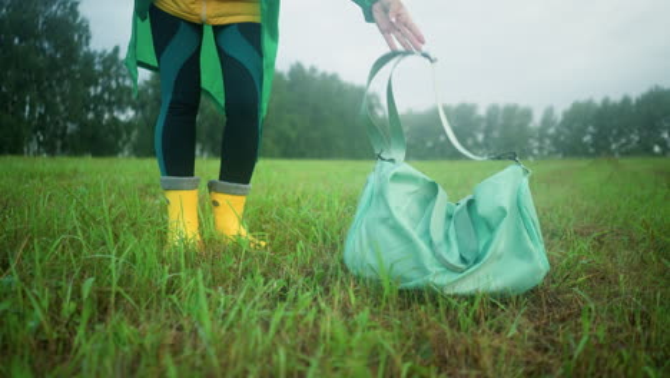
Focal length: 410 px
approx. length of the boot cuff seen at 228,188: 12 cm
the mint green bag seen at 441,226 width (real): 43 cm
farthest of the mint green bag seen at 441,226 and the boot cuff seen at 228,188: the boot cuff
